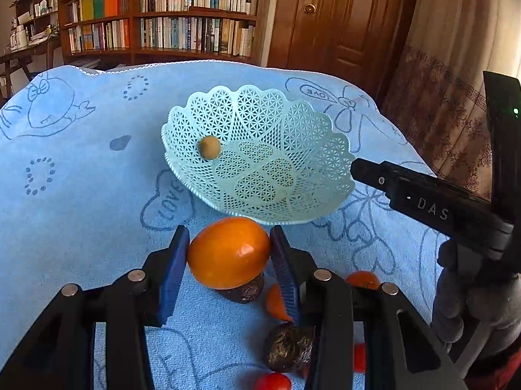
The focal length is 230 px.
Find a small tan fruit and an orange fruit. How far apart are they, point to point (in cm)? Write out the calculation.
Small tan fruit: pixel (210, 147), depth ≈ 27.2 cm
Orange fruit: pixel (228, 253), depth ≈ 10.2 cm
Gap across the image ≈ 7.1 cm
Depth gap = 27.2 - 10.2 = 17.0 cm
Total distance = sqrt(gap across the image^2 + depth gap^2) = sqrt(7.1^2 + 17.0^2) = 18.4 cm
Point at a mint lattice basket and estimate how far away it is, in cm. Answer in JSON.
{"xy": [306, 138], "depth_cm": 30.1}
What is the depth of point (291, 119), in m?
0.313
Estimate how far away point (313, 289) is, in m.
0.069
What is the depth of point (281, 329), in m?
0.139
